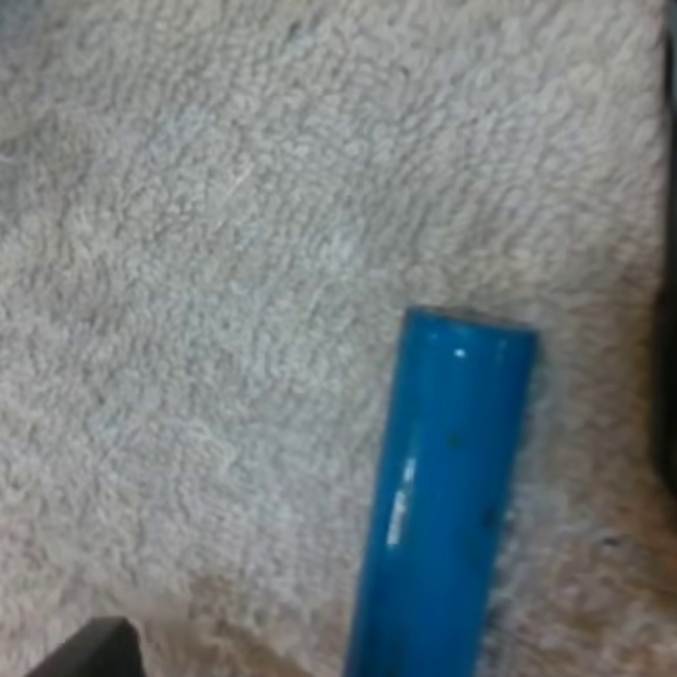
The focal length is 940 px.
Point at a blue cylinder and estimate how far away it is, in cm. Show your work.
Position in the image: (462, 367)
Opposite edges: (372, 522), (496, 545)
Apparent size = √((496 - 372)² + (545 - 522)²) = 126 px
True size ≈ 1.7 cm
Distance = focal length × true size / apparent size = 940 × 1.7 / 126 = 12.7 cm
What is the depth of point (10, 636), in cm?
15.7
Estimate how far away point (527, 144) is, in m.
0.13
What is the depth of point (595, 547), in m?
0.13
